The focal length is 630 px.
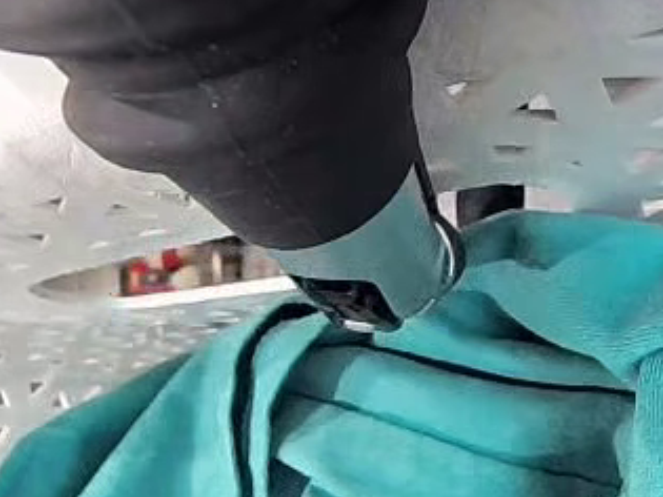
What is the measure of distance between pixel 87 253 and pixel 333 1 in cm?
12.0

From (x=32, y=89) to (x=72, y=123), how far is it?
2.7 cm

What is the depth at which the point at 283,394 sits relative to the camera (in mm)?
163

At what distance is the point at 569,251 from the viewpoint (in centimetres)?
11.7

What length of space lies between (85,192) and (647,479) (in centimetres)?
10.2

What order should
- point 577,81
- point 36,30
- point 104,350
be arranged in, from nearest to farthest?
point 36,30 → point 577,81 → point 104,350

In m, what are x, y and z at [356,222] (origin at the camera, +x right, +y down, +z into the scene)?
(0.003, -0.004, 0.081)

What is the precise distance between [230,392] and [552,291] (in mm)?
85

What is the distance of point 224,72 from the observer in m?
0.06

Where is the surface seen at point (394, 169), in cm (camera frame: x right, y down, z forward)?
(0.8, -1.0, 7.9)

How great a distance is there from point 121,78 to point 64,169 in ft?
0.17

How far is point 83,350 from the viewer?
0.24m

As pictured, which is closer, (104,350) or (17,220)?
(17,220)

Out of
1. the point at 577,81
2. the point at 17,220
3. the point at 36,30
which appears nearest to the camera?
the point at 36,30

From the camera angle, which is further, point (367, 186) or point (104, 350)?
point (104, 350)

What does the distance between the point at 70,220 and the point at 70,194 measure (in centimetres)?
1.6

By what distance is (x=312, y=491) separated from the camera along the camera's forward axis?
153 millimetres

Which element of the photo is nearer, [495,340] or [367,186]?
[367,186]

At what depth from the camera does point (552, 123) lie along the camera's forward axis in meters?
0.10

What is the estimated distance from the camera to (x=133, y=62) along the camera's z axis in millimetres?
61

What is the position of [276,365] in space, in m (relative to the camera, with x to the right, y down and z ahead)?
(-0.013, 0.028, 0.160)

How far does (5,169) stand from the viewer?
4.35 inches

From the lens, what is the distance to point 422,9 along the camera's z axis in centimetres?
6.7
